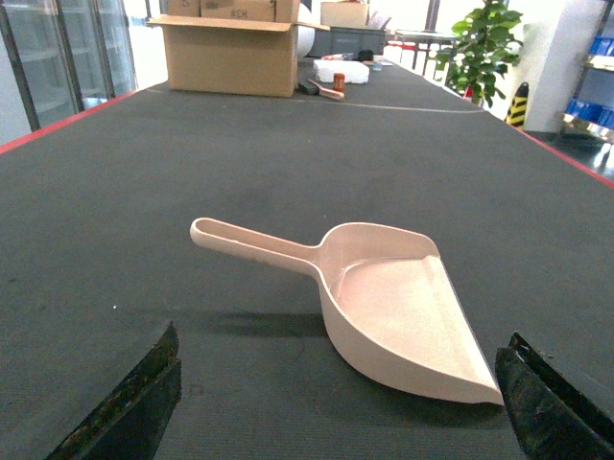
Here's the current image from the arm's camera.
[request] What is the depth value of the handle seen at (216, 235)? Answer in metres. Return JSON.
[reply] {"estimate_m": 0.37}
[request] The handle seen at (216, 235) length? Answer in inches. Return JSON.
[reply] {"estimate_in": 5}
